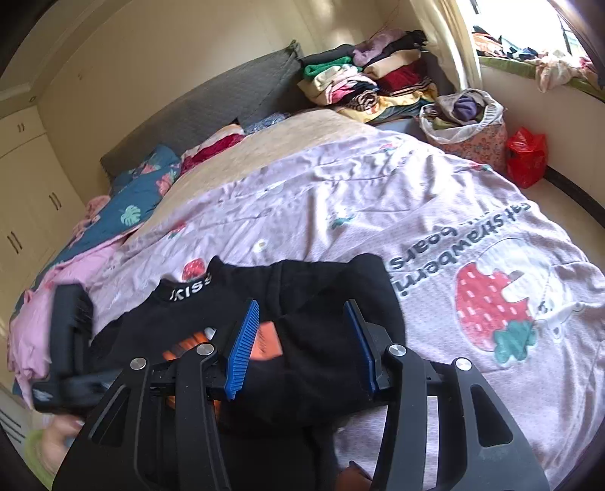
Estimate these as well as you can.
I want to know how far the pink strawberry cover at pixel (435, 211) is from the camera. Tell me briefly.
The pink strawberry cover at pixel (435, 211) lies at roughly 276 mm from the camera.
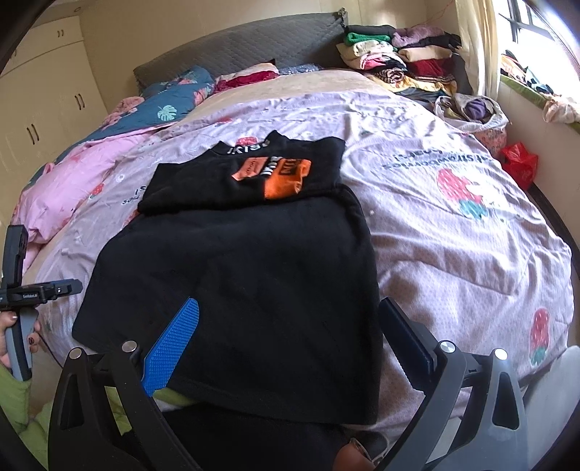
I want to know how far the spot at pixel (347, 62) is from the camera. Tell me briefly.
The spot at pixel (347, 62) lies at roughly 1381 mm from the camera.
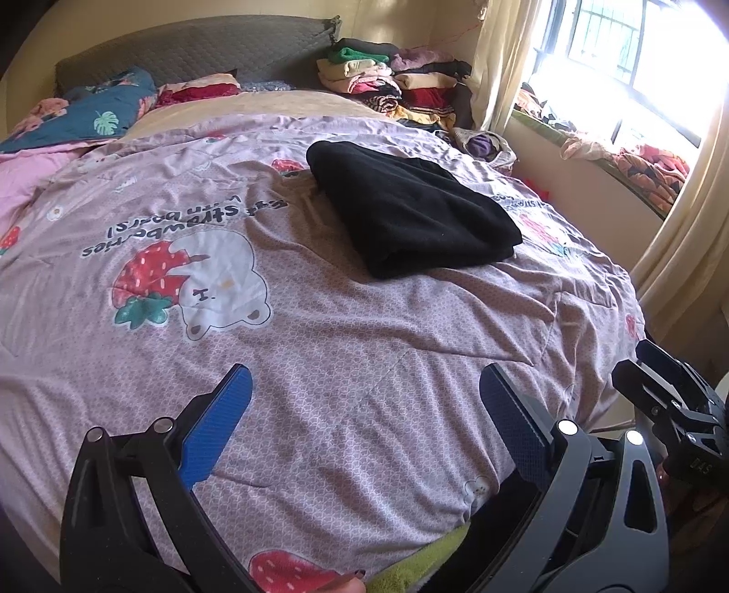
I want to know how far the lilac strawberry-print bedspread at pixel (318, 342) is from the camera. Tell me briefly.
The lilac strawberry-print bedspread at pixel (318, 342) lies at roughly 192 mm from the camera.
